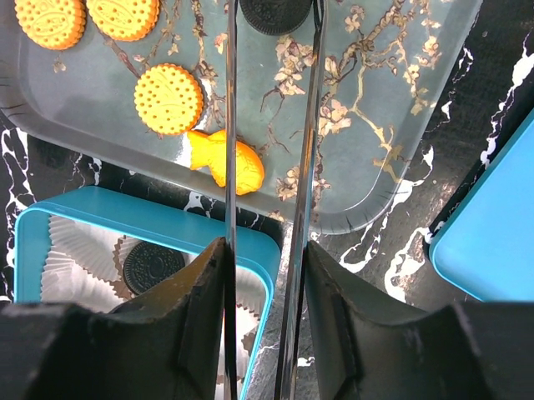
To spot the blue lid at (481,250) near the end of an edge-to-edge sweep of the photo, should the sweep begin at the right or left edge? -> Left.
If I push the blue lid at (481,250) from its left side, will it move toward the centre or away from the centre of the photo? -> Away from the centre.
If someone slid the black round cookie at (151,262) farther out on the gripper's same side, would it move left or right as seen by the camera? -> Left.
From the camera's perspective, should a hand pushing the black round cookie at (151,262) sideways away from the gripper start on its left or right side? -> Right.
